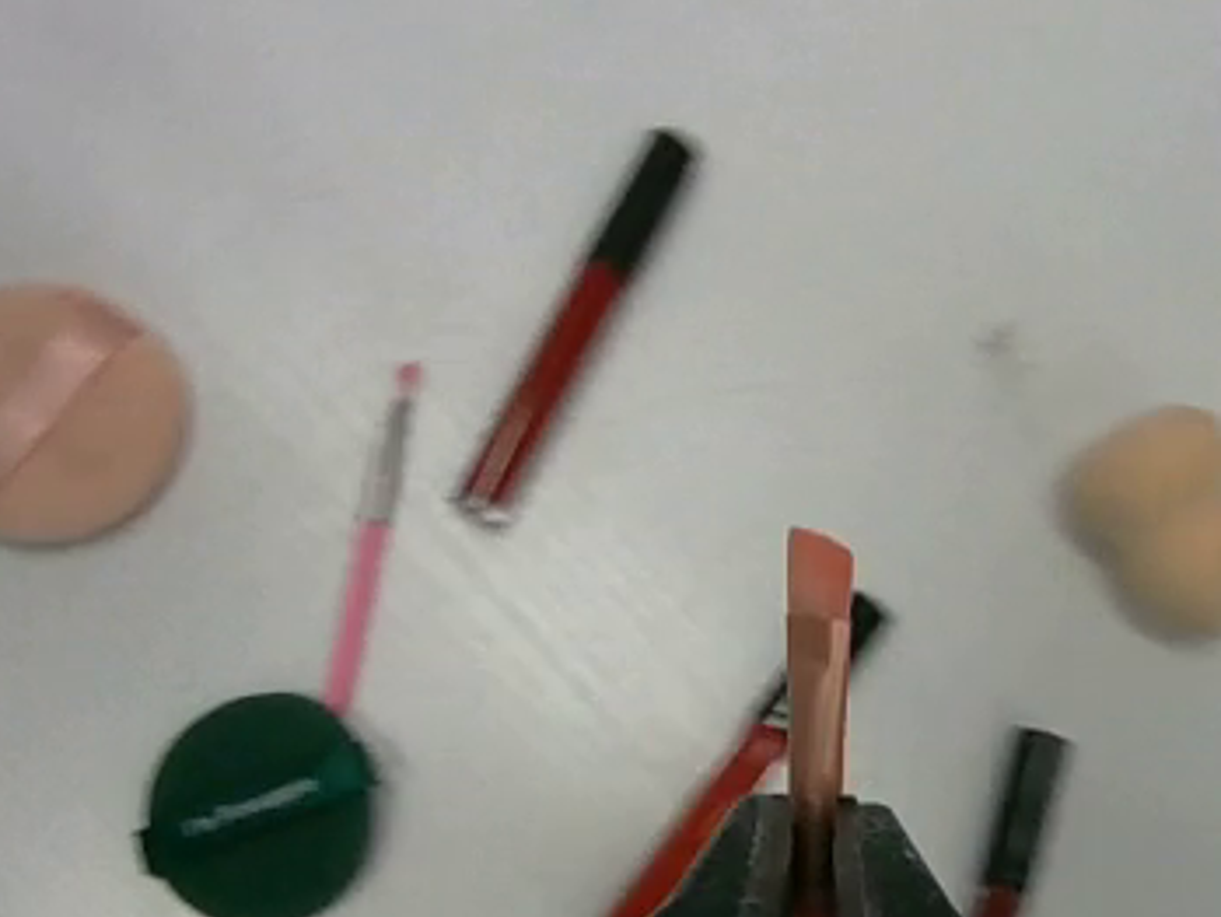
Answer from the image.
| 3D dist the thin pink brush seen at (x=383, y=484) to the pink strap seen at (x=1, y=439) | 80 millimeters |
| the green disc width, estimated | 50 millimeters |
